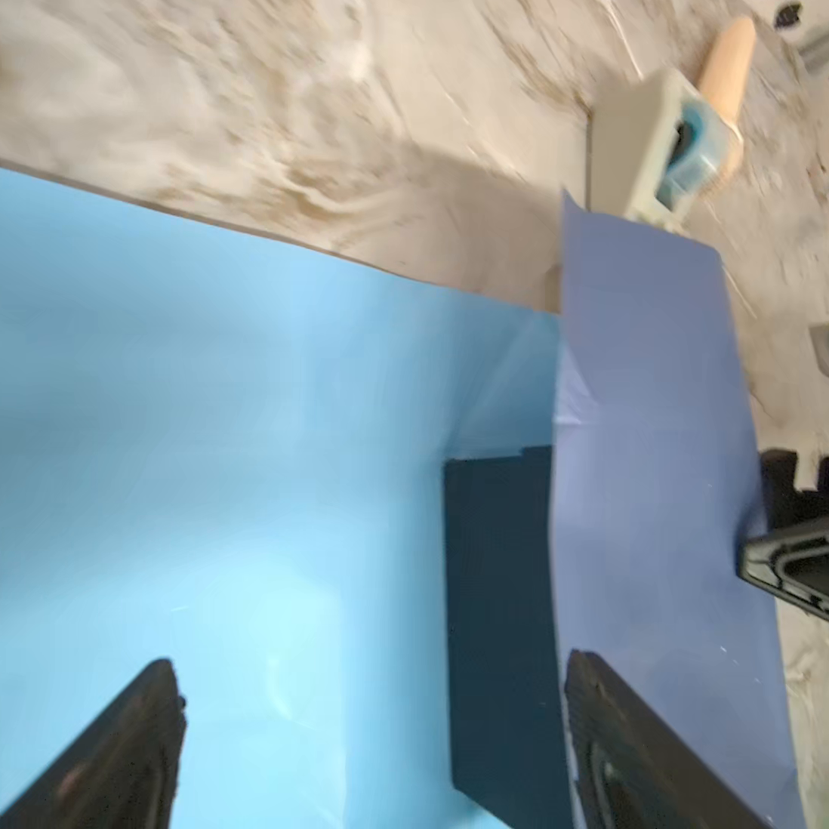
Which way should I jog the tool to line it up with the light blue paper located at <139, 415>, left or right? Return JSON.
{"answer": "left"}
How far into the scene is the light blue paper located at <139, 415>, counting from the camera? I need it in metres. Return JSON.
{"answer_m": 0.165}
